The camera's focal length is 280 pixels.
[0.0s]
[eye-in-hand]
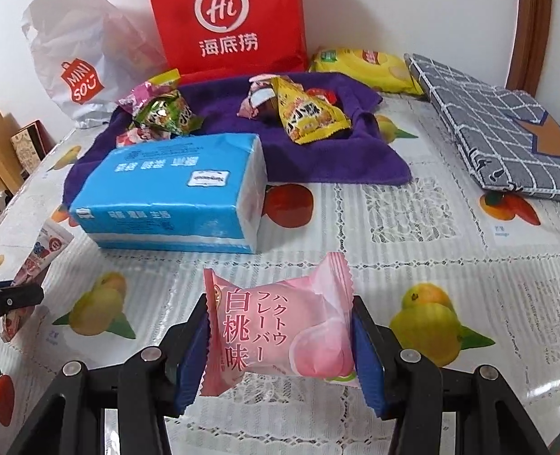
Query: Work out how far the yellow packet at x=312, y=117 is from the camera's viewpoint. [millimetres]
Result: 240
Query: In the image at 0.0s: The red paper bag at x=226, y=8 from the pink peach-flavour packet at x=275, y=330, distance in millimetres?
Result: 419
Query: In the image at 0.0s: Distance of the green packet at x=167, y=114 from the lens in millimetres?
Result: 301
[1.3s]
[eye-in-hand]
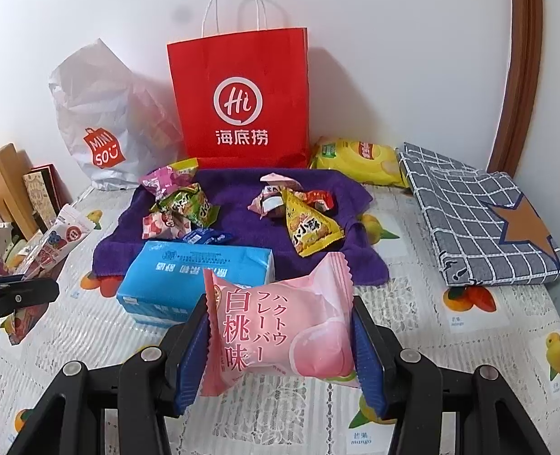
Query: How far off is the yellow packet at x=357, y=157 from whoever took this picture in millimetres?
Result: 487
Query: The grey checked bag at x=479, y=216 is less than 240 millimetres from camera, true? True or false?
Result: False.
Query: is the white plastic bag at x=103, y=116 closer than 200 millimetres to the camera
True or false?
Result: False.
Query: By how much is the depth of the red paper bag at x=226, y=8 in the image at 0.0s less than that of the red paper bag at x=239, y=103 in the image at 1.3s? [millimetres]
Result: 114
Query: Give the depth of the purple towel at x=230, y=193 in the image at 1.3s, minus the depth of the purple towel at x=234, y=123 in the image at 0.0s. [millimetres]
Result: 134
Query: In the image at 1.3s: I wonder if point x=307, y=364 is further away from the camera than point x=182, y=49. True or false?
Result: False.
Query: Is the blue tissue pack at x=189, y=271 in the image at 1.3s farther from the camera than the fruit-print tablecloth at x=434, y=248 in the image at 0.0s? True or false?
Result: True.
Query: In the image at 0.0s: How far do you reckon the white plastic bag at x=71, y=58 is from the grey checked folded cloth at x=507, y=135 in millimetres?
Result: 672
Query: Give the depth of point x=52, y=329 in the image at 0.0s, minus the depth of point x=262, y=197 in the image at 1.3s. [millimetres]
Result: -209
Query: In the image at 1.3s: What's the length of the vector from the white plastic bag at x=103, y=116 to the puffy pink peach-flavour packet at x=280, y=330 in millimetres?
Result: 494
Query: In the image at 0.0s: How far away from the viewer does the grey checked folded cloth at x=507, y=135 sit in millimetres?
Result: 261
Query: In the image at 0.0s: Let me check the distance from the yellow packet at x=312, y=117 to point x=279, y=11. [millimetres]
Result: 212
